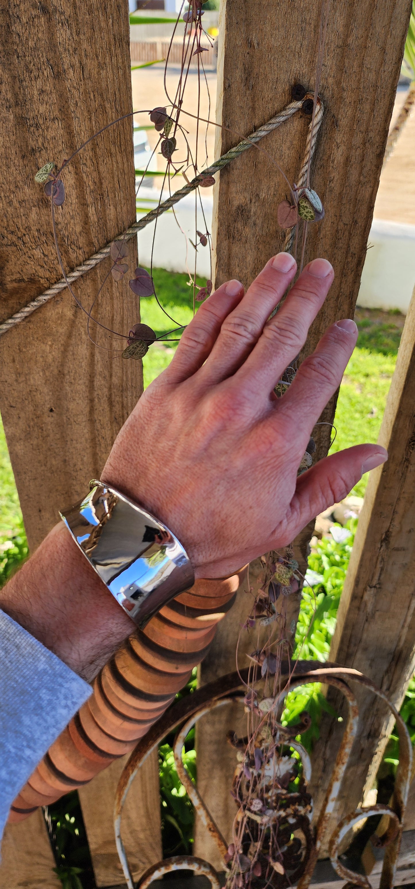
What distance is the silver cuff bracelet at [129, 551] from the camera at? 35.4 centimetres
Check which of the point at [93, 52] and the point at [84, 370] is farther from the camera. The point at [84, 370]
Tell me the distance from the viewpoint to the point at [140, 463]. 37.0 centimetres
How far is the silver cuff bracelet at [129, 551] away from the point at [84, 370]? 15.9 centimetres
I need to know: is the point at [74, 198] over 20 centimetres from the camera? Yes or no? Yes
Taking depth into account, what's the distance between the point at [140, 463] and the point at [93, 52]? 22.8 centimetres
